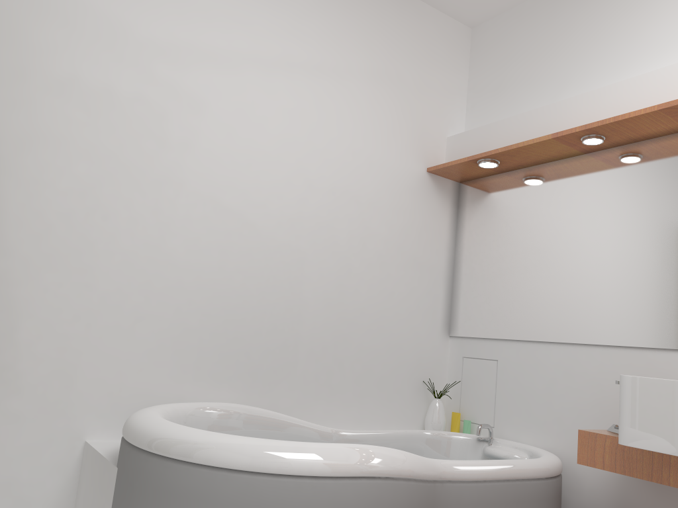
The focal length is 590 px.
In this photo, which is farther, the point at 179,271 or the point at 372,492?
the point at 179,271

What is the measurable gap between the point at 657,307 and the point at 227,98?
6.58 feet

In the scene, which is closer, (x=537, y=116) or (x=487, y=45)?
(x=537, y=116)

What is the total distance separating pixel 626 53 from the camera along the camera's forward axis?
2678 mm

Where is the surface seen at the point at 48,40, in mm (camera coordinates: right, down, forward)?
(-1083, -799, 2190)

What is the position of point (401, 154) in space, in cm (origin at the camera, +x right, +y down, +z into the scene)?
(34, -54, 316)

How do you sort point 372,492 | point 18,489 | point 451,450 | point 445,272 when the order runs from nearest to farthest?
1. point 372,492
2. point 18,489
3. point 451,450
4. point 445,272

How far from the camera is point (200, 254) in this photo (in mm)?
2469

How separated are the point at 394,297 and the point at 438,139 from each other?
0.96 m

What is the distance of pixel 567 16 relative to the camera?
2991 mm

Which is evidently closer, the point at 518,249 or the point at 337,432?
the point at 337,432

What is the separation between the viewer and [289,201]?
274 cm

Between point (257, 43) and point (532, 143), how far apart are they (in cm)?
134

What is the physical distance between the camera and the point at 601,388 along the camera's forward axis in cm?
250

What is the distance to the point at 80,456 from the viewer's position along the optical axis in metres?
2.15

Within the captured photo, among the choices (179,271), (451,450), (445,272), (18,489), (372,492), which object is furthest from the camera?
(445,272)

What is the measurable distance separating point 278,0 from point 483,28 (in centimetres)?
135

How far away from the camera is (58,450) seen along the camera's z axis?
6.92 ft

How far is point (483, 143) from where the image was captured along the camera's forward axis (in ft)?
10.3

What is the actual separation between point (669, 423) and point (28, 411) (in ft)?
6.89

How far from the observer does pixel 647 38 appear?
2607 mm

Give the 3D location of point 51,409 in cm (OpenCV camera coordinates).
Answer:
(-103, 56, 211)

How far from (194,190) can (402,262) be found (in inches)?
46.3
